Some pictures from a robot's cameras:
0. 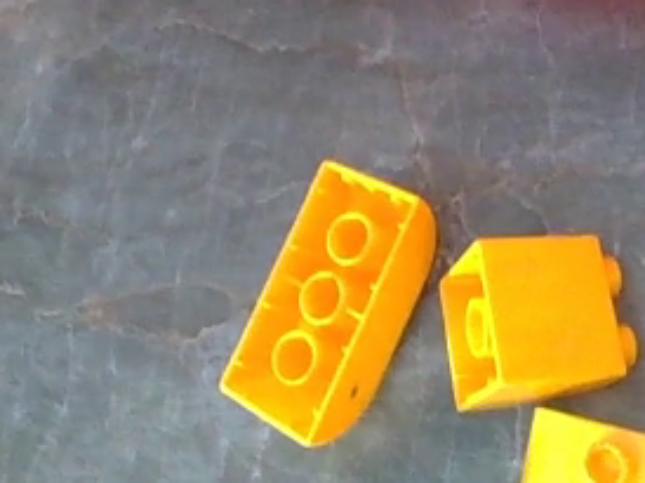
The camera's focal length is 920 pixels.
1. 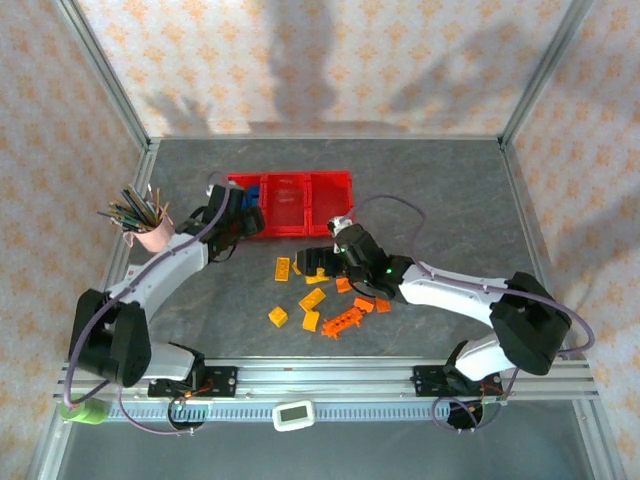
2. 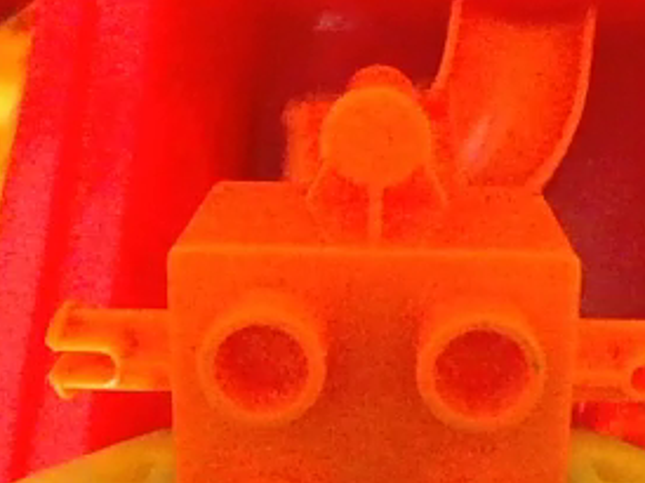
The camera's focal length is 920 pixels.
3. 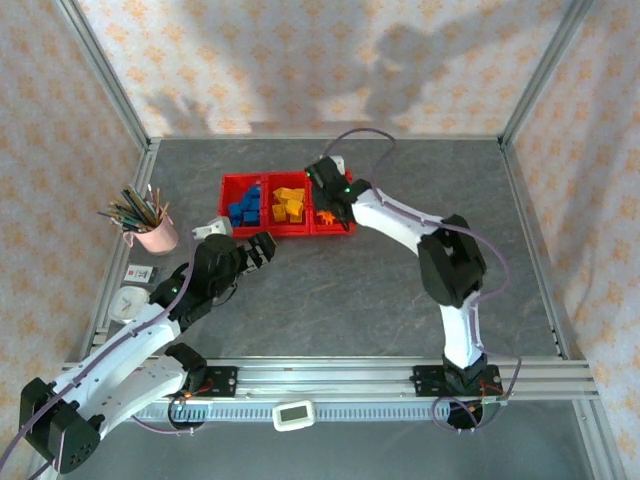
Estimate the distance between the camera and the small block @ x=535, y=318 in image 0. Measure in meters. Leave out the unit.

0.195

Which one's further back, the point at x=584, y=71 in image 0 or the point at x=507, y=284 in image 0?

point at x=584, y=71 in image 0

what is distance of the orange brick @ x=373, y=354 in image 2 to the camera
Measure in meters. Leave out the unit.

0.073

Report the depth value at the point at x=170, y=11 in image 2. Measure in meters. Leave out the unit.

0.149

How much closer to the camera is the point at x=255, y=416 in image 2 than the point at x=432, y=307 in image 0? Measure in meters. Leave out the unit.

0.166

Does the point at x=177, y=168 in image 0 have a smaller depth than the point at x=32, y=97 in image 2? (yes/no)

No

